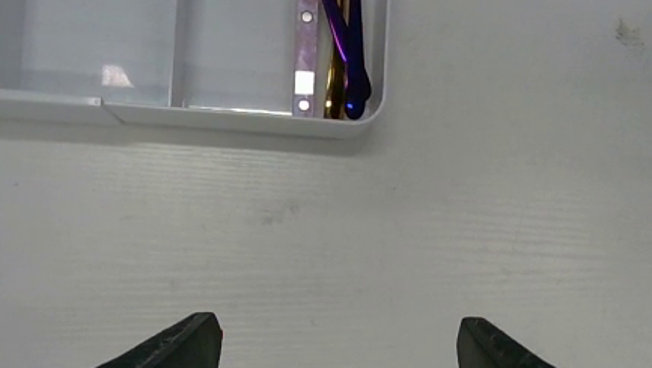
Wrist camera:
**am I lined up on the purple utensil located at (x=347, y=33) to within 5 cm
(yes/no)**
yes

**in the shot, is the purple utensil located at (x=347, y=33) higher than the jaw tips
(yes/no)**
yes

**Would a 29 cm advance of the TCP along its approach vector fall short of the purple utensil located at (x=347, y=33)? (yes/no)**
no

